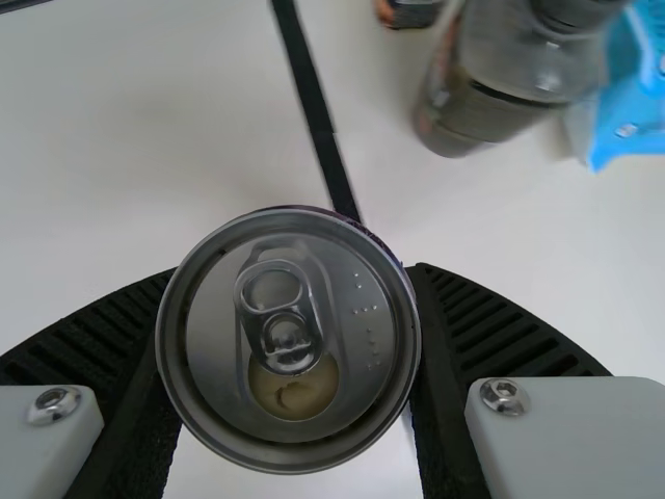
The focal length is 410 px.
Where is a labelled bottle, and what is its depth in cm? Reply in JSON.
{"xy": [515, 61], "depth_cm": 17.5}
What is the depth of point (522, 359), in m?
0.078
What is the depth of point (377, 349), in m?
0.085
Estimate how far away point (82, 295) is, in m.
0.297
